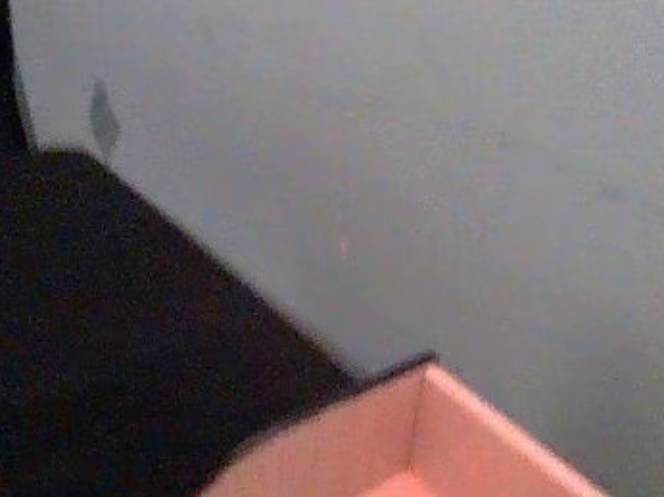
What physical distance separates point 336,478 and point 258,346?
0.23m

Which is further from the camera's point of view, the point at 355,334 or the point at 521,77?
the point at 355,334

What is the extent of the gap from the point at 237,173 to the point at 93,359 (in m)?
0.16

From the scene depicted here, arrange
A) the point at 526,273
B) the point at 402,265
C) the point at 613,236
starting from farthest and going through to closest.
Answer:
the point at 402,265 > the point at 526,273 > the point at 613,236

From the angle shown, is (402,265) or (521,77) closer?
(521,77)

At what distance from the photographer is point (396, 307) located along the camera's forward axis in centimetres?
43.4

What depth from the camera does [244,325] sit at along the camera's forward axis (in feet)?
1.71

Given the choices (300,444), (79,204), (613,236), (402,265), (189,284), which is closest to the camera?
(300,444)

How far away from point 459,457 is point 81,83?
56.9 cm

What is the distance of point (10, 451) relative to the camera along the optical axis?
0.40 m

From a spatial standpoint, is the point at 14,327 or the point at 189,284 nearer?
the point at 14,327

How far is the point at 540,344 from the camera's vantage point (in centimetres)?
35.6

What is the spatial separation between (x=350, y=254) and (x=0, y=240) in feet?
1.03

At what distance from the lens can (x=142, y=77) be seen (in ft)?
1.97

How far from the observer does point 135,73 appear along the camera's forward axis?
2.005 ft

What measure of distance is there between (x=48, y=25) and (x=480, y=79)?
53.4 cm

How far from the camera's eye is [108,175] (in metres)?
0.70

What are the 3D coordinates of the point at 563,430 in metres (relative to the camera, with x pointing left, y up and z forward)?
(-0.109, -0.087, 0.361)

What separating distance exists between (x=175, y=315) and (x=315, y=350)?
10.3cm

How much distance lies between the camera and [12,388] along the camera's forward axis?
1.470 feet

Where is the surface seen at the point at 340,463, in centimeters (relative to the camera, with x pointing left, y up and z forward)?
(-0.3, -7.8, 26.8)

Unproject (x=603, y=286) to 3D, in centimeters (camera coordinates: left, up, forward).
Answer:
(-11.0, -1.7, 31.9)

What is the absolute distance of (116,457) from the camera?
1.334ft
